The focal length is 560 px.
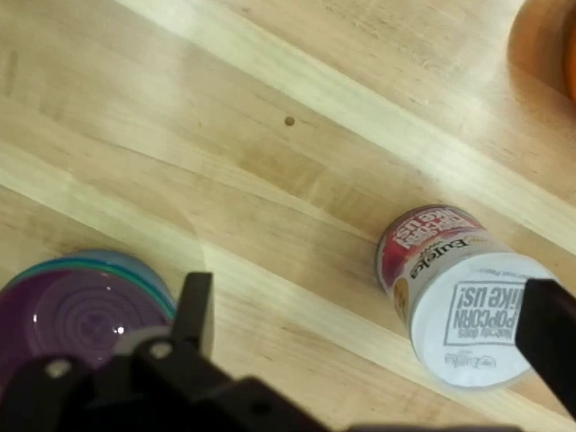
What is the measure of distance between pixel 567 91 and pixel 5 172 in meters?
0.34

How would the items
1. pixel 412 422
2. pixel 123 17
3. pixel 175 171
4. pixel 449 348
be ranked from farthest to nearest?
pixel 412 422 → pixel 175 171 → pixel 123 17 → pixel 449 348

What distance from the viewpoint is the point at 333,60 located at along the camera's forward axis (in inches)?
13.07

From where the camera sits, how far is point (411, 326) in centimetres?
28.2

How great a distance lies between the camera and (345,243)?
365 millimetres

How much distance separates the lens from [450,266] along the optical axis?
0.908 ft

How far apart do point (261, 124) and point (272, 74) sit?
3.0cm

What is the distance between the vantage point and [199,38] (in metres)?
0.33

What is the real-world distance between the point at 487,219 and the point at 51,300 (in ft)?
0.92

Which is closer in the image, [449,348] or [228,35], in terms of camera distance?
[449,348]

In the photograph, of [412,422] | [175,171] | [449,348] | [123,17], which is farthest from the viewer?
[412,422]

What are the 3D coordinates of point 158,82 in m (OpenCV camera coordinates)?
(-0.077, -0.079, 0.330)

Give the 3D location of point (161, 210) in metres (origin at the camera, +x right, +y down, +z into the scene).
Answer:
(-0.080, -0.004, 0.352)

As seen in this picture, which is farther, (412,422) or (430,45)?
(412,422)

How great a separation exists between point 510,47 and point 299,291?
196 mm

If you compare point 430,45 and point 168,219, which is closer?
point 430,45

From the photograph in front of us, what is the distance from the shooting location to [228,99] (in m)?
0.34

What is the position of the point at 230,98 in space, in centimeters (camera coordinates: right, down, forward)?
(-3.5, -7.0, 33.5)

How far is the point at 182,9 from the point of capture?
0.32 metres

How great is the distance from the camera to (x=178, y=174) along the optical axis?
13.64 inches

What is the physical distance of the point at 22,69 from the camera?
1.064 ft

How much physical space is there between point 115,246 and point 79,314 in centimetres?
4.8

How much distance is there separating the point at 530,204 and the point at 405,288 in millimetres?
119
